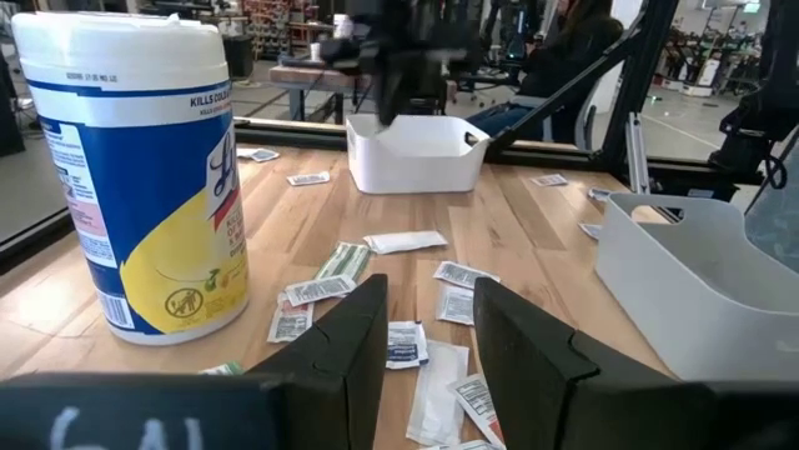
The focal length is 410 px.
fingers to the white bin near [705, 293] forward along the approach axis (centimeters) = 14.3
the white bin near [705, 293] sideways correction (centimeters; use signs: + is right) = 19.4
